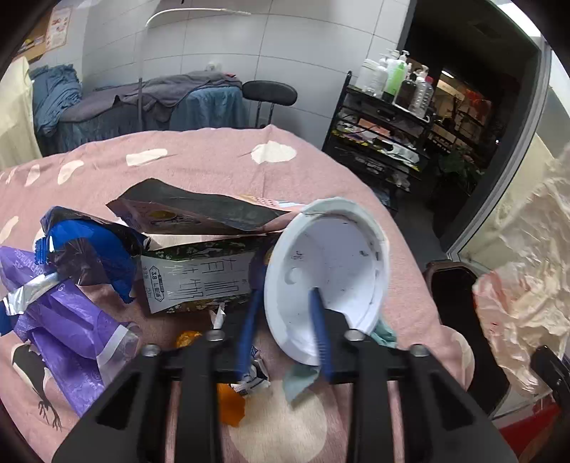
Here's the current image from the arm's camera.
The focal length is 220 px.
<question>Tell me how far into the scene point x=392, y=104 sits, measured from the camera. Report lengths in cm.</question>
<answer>Approximately 60.2 cm</answer>
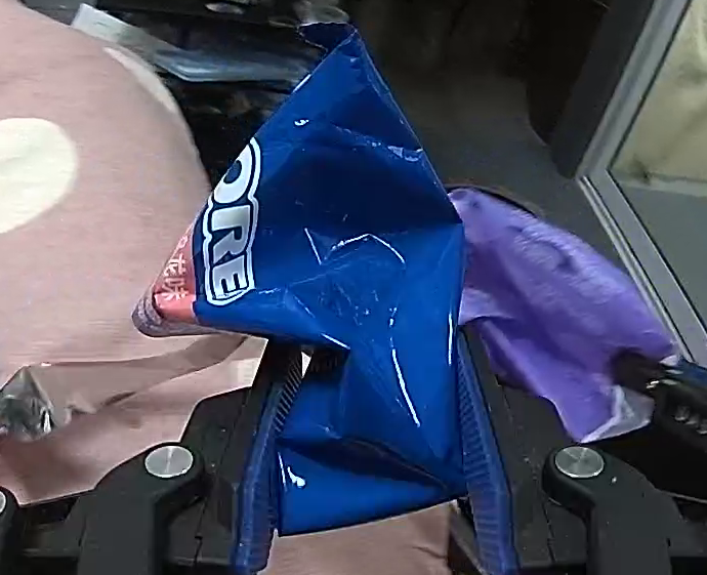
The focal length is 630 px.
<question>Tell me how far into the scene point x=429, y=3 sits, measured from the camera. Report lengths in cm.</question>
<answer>Approximately 279.8 cm</answer>
